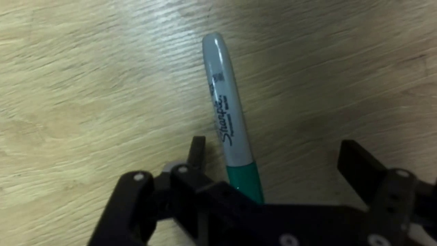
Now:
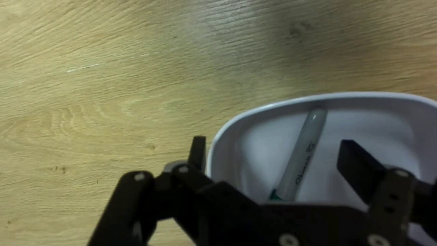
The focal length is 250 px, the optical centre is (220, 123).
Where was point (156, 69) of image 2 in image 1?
hidden
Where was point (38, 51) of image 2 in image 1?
hidden
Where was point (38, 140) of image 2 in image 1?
out of view
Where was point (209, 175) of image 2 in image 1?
moved
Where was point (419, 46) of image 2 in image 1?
out of view
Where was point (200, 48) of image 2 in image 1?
hidden
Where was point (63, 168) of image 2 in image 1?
out of view
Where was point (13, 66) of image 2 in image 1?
out of view
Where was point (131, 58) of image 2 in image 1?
hidden
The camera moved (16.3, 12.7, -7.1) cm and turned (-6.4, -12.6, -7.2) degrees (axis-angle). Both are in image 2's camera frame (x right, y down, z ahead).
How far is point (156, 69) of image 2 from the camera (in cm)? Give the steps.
In image 1: hidden, so can't triangulate
Estimated depth ~ 25.2 cm
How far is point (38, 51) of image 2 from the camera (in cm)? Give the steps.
In image 1: hidden, so can't triangulate
Estimated depth ~ 27.9 cm
